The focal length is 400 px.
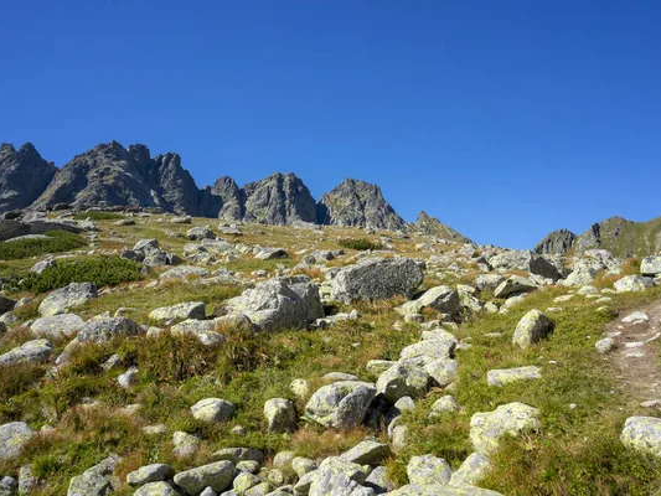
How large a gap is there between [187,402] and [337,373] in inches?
167

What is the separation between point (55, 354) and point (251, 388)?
7.23 m

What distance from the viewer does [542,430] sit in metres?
7.39

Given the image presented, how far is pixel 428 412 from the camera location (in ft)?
30.9

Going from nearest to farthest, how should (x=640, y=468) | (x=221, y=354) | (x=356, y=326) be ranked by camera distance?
(x=640, y=468), (x=221, y=354), (x=356, y=326)

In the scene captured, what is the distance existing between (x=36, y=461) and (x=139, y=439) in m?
1.98

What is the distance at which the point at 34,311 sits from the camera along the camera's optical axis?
775 inches

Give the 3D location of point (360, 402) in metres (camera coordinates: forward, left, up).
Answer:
(9.86, -0.73, -3.82)

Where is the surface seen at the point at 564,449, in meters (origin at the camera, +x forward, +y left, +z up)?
(6.54, -3.83, -3.29)

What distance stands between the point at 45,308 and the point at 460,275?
2295 cm

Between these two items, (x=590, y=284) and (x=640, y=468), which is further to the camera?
(x=590, y=284)

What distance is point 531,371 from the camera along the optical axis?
10000 millimetres

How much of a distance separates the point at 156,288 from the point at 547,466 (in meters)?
21.6

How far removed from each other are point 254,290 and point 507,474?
12470 mm

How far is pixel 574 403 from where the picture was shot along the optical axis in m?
8.11

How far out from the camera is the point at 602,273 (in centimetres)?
2146

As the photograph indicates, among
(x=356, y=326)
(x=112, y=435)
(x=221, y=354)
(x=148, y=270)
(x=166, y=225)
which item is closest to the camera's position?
(x=112, y=435)

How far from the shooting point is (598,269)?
22573 mm

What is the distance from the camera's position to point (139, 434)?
9.24 m

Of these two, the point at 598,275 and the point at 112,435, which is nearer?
the point at 112,435

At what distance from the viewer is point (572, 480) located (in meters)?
5.93

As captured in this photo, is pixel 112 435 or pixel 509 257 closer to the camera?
pixel 112 435

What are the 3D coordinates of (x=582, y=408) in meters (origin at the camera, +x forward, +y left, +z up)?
(7.89, -4.96, -3.17)
